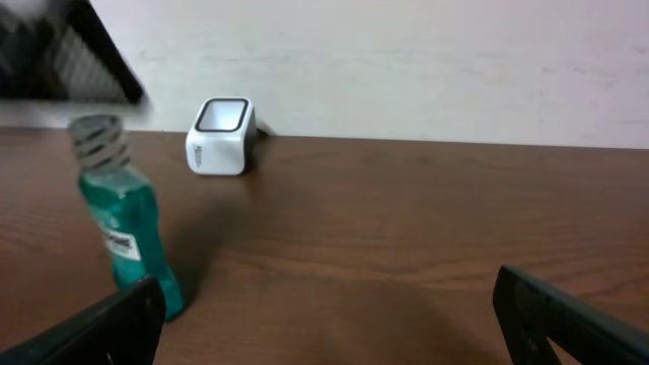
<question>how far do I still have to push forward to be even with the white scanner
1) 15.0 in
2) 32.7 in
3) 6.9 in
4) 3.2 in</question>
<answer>1</answer>
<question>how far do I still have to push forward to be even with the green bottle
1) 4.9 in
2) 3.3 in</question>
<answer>1</answer>
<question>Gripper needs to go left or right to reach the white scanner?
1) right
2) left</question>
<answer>2</answer>
